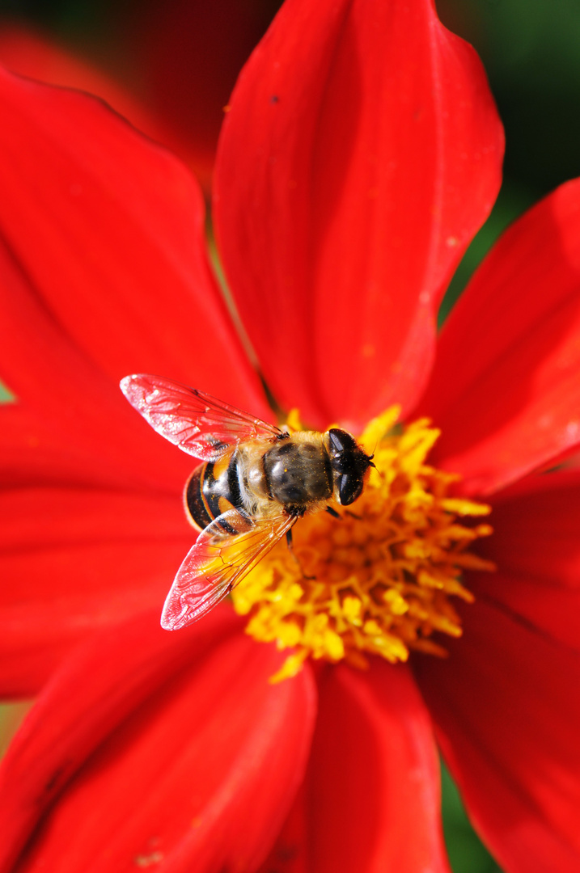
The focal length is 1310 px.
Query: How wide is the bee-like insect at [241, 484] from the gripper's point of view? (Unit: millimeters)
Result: 14 millimeters
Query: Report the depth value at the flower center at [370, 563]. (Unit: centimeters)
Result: 9.6 centimeters
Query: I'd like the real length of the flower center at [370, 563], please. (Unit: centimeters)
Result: 2.0 centimeters
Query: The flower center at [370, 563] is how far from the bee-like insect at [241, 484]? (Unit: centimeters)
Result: 1.1 centimeters
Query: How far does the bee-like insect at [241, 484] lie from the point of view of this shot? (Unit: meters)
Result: 0.096 meters
